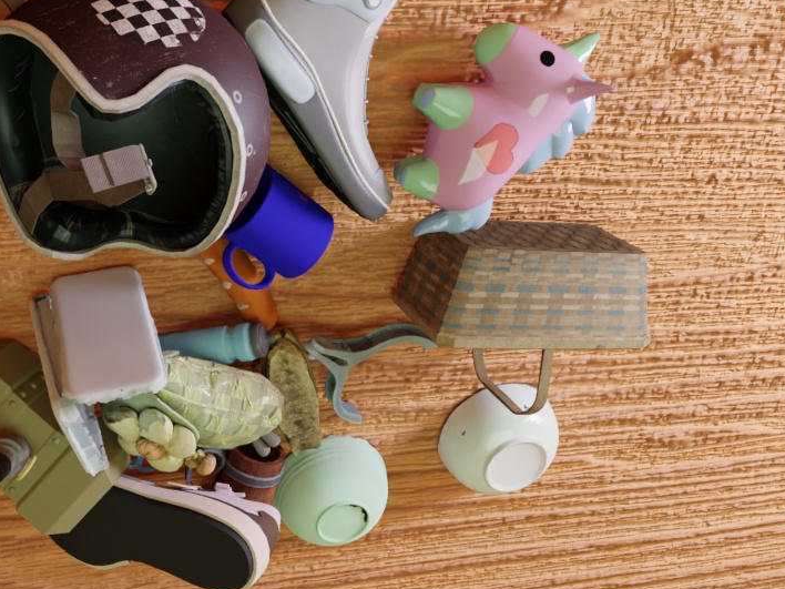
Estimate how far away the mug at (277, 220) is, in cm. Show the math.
Endpoints: (305, 193), (246, 289)
Actual size ≈ 10.9 cm
Size in the image = √((305 − 246)² + (289 − 193)²) = 113 px
Focal length ≈ 1020 px
Distance = focal length × actual size / size in the image = 1020 × 10.9 / 113 = 98.4 cm
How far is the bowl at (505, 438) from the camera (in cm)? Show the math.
Endpoints: (438, 440), (559, 440)
Actual size ≈ 15.0 cm
Size in the image = 559 − 438 = 121 px
Distance = focal length × actual size / size in the image = 1020 × 15.0 / 121 = 126.4 cm
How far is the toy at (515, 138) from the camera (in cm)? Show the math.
Endpoints: (411, 193), (595, 33)
Actual size ≈ 23.4 cm
Size in the image = √((595 − 411)² + (193 − 33)²) = 244 px
Distance = focal length × actual size / size in the image = 1020 × 23.4 / 244 = 97.8 cm
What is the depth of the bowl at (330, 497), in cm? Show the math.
Endpoints: (275, 491), (388, 491)
Actual size ≈ 13.8 cm
Size in the image = 388 − 275 = 113 px
Distance = focal length × actual size / size in the image = 1020 × 13.8 / 113 = 124.6 cm
